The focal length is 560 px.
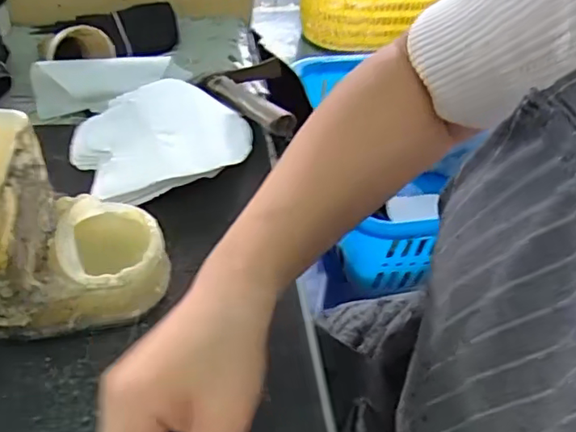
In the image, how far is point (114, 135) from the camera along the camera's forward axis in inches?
19.23

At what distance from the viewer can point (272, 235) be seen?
27.5cm

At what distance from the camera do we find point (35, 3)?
714mm

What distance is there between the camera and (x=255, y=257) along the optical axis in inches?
10.48

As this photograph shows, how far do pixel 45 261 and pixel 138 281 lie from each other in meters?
0.07

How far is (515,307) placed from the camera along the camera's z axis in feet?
0.71

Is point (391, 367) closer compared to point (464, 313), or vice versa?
point (464, 313)

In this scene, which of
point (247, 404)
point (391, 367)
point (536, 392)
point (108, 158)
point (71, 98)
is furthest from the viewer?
point (71, 98)

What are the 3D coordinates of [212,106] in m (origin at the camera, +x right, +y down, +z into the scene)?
(-0.077, -0.108, 0.545)

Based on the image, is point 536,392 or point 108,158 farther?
point 108,158

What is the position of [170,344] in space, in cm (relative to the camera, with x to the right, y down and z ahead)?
(-5.1, 5.4, 23.2)

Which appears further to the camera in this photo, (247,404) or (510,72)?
(510,72)

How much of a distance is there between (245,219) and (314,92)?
70.8 centimetres

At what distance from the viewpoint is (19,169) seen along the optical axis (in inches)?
12.83

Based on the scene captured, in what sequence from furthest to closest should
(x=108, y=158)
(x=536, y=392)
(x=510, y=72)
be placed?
(x=108, y=158), (x=510, y=72), (x=536, y=392)

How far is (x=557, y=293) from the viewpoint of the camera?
0.20 m

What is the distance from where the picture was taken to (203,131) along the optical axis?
508 mm

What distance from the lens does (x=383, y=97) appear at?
324mm

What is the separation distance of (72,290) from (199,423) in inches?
6.18

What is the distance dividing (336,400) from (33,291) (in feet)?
0.78

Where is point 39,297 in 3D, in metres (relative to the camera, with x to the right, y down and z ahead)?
(-0.158, 0.052, 0.332)

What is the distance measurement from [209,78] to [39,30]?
29.3 cm

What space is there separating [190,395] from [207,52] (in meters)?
0.55
